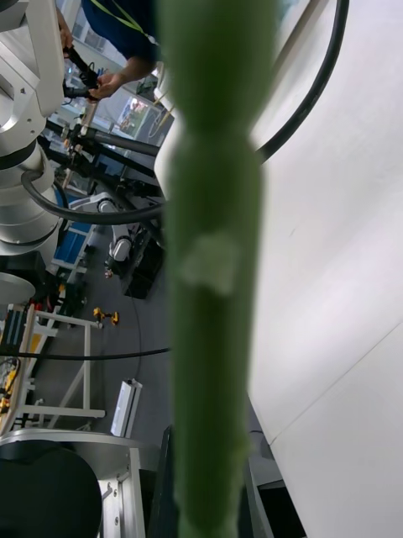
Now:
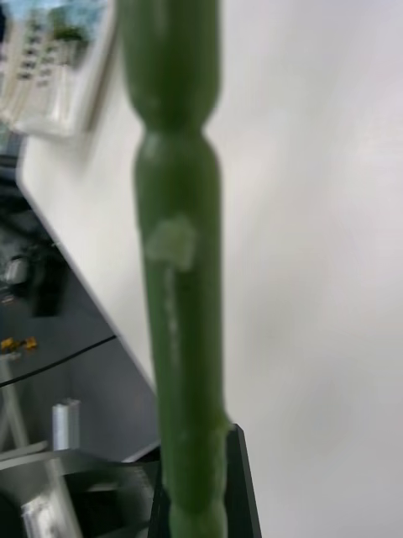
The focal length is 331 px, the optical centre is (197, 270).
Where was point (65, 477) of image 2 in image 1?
[139, 471]
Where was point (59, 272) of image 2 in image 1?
[154, 260]
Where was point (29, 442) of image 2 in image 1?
[90, 407]
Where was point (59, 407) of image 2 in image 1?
[124, 384]
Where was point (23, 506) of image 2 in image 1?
[95, 482]
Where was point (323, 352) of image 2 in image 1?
out of view
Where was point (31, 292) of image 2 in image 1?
[126, 272]
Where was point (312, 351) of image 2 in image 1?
out of view
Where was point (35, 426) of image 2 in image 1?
[98, 394]
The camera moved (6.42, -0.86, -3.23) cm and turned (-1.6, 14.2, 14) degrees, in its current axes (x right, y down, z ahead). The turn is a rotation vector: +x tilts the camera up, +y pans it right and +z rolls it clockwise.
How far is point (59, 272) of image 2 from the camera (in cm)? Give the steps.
Match in image 1: (154, 260)
Lens distortion: small
Without the rotation = (154, 260) rotated by (1.6, -14.2, -14) degrees = (64, 272)
Disparity in x = 64 - 59 = 5 px, too small to triangulate
Depth: about 252.2 cm
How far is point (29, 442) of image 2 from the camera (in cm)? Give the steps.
Match in image 1: (90, 407)
Lens distortion: small
Without the rotation = (90, 407) rotated by (1.6, -14.2, -14) degrees = (33, 444)
Disparity in x = 33 - 29 = 4 px, too small to triangulate
Depth: about 282.6 cm
